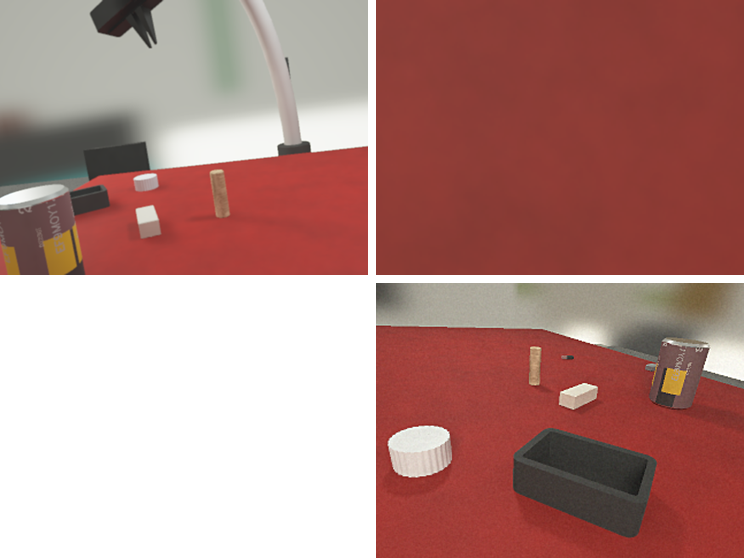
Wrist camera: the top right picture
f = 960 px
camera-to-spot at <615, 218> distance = 42.0 centimeters
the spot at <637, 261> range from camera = 42.2 centimeters
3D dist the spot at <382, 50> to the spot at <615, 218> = 13.2 centimeters
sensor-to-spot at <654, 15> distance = 38.4 centimeters
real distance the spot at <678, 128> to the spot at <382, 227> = 16.4 centimeters
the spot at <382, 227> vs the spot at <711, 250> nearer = the spot at <711, 250>
